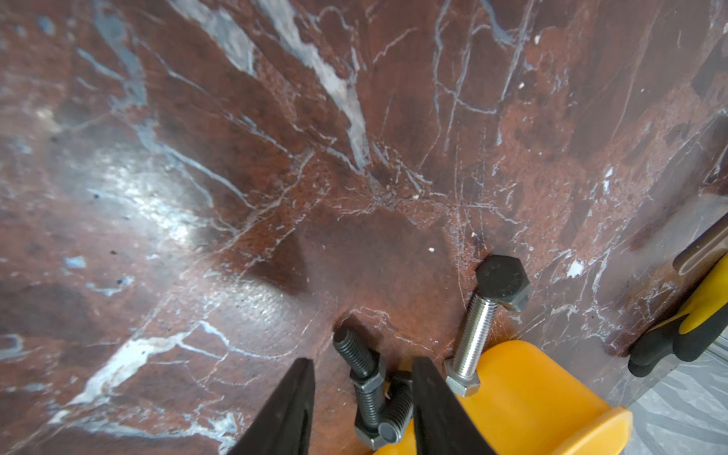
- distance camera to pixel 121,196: 0.07 m
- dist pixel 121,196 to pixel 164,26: 0.04 m
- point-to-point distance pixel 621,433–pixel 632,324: 0.18 m
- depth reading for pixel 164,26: 0.06 m
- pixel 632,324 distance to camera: 0.30 m
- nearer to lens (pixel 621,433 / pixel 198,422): Pixel 198,422
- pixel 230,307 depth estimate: 0.10 m
